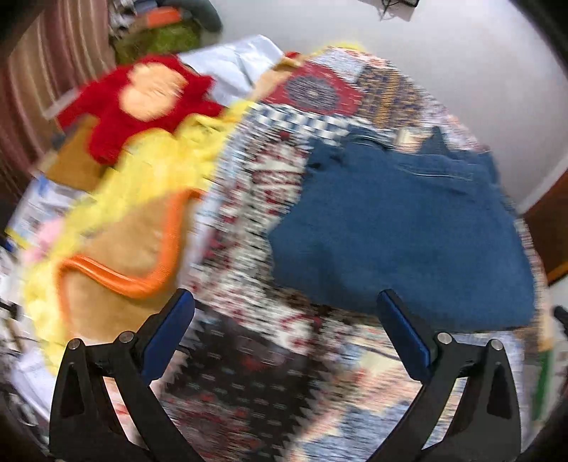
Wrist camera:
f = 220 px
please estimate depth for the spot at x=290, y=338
The camera sees the spot at x=290, y=338 at a depth of 18.7 cm.
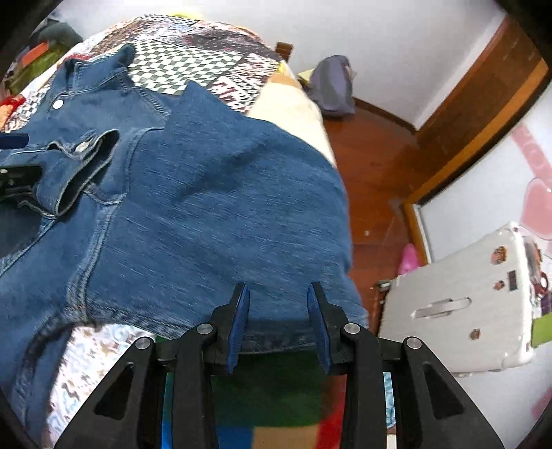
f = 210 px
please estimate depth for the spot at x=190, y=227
The camera sees the spot at x=190, y=227 at a depth of 12.6 cm.
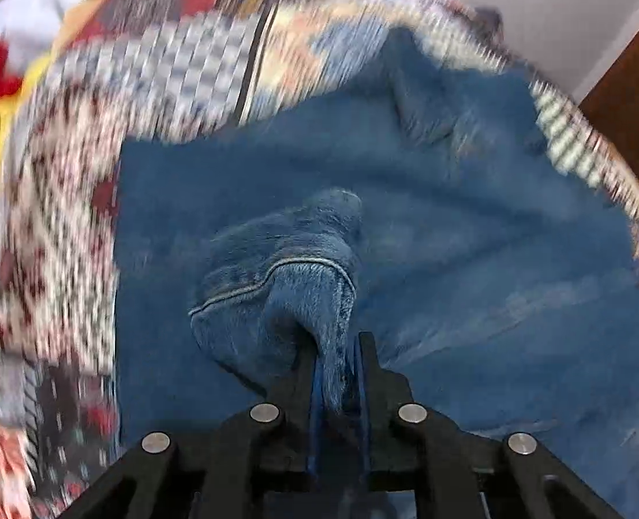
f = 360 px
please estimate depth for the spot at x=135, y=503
The camera sees the spot at x=135, y=503 at a depth of 4.8 cm.
